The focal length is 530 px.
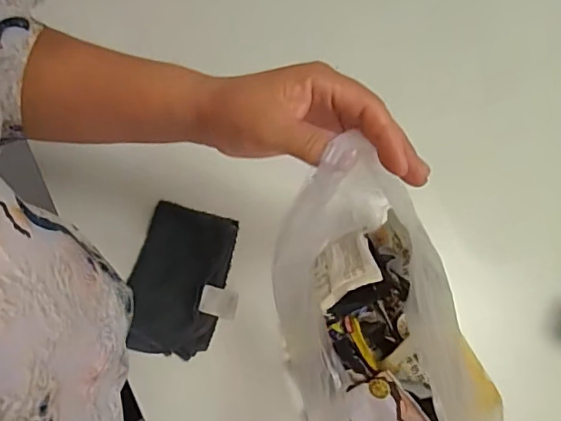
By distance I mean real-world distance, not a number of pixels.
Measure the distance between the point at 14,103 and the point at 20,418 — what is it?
202 mm

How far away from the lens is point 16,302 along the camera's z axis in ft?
0.858

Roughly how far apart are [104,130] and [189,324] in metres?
0.264

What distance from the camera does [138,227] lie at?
2.011 feet

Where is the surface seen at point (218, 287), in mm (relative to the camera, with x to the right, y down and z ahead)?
(-68, 84, 576)

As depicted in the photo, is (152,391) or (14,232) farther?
(152,391)

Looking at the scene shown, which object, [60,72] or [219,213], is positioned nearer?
[60,72]

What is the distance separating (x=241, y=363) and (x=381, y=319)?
17.9 cm

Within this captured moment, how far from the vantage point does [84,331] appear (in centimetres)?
32.7

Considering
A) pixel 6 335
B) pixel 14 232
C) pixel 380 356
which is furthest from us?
pixel 380 356

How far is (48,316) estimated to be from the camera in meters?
0.285

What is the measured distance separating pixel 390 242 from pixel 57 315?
1.180ft

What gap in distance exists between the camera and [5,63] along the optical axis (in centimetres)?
32.2

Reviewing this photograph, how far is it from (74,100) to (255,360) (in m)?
0.384

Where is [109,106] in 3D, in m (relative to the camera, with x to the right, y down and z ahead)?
(-0.113, -0.069, 0.347)

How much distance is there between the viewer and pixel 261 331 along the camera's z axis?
62.3cm

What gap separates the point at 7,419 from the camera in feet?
0.780

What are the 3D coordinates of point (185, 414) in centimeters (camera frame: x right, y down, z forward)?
(-10.9, 23.3, 60.2)

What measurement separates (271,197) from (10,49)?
32.9 centimetres

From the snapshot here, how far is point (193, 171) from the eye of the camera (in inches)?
23.34

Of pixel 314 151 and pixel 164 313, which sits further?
pixel 164 313

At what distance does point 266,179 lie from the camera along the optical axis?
59.0 cm

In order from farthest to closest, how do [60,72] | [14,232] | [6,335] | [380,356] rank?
[380,356], [60,72], [14,232], [6,335]
